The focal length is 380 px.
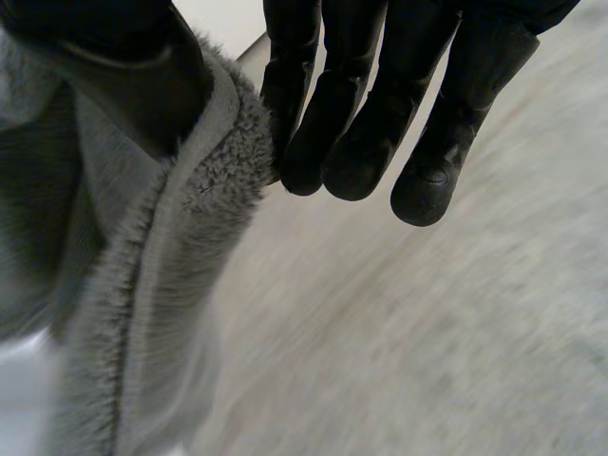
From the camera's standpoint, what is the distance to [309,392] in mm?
589

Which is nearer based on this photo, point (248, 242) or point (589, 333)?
point (589, 333)

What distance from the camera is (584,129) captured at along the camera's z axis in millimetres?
582

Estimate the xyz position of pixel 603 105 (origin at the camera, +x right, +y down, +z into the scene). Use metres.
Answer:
(0.477, -0.187, 0.583)

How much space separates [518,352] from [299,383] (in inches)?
12.78

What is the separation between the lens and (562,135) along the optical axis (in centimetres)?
59.1

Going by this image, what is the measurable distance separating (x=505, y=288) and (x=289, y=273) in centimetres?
34.5

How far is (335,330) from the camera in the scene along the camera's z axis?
609mm

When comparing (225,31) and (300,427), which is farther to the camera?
(225,31)

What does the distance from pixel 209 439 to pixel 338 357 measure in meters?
0.26

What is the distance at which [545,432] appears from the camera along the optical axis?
48.1 centimetres

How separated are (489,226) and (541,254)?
0.263 feet

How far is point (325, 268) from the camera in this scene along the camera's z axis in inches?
25.56

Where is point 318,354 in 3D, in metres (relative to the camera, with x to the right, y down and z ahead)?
(0.029, 0.210, 0.604)

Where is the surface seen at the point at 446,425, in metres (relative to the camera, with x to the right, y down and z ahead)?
(0.204, 0.279, 0.517)

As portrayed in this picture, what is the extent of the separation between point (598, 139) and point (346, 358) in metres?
0.52

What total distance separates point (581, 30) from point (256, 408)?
0.83 meters

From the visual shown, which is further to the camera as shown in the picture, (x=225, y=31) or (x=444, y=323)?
(x=225, y=31)

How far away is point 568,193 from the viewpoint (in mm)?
563

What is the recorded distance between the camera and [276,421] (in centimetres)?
58.9

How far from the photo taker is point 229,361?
0.65 m
